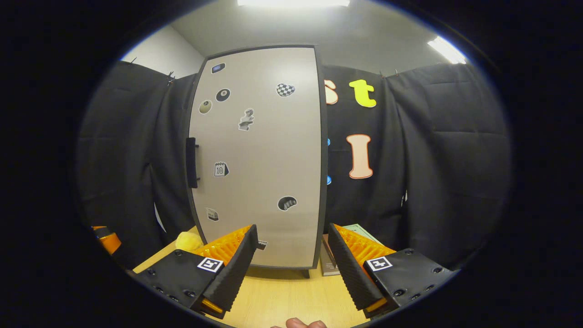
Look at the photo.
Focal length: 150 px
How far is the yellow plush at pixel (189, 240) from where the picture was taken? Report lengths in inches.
19.8
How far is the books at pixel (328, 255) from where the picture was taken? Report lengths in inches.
22.4
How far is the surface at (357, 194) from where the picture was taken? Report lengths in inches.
38.4
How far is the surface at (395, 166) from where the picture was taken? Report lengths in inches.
29.3
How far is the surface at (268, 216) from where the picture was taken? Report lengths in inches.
14.0
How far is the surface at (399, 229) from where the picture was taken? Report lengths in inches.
25.9
